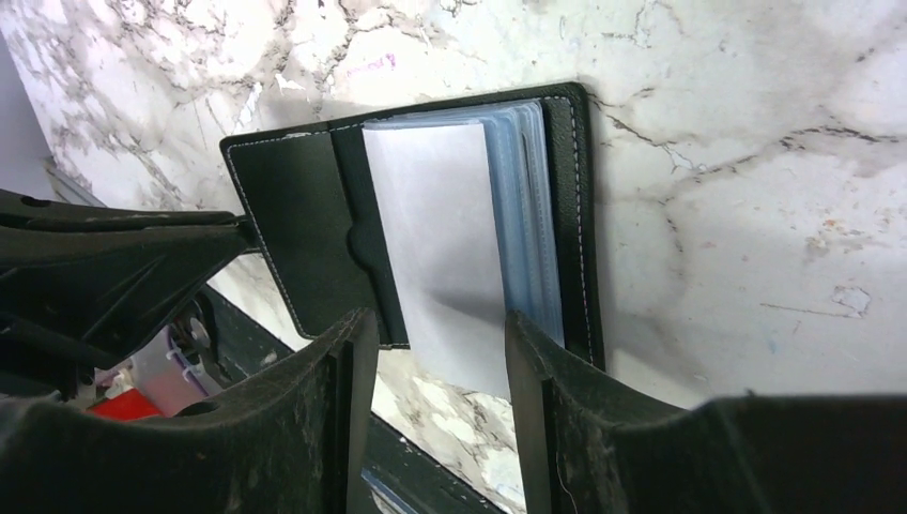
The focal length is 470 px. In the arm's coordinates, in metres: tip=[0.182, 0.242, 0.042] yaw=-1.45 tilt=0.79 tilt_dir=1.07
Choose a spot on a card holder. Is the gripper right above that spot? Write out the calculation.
Card holder: at (297, 166)
Going straight down, the gripper lands at: (468, 300)
Error right in the image ≈ -0.079 m
Error up in the image ≈ 0.036 m
Image right, in the arm's axes = (cos(yaw), sin(yaw)) = (cos(-1.45), sin(-1.45)) = (0.121, -0.993)
Image up, in the arm's axes = (-sin(yaw), cos(yaw)) = (0.993, 0.121)
Move = error right × image right + error up × image up = -0.079 × (0.121, -0.993) + 0.036 × (0.993, 0.121) = (0.026, 0.083) m
Goal = tip + move = (0.182, 0.242) + (0.026, 0.083) = (0.208, 0.325) m
Distance to move = √(0.026² + 0.083²) = 0.087 m
Lined up (within 0.02 m)? 0.087 ≥ 0.02, so no
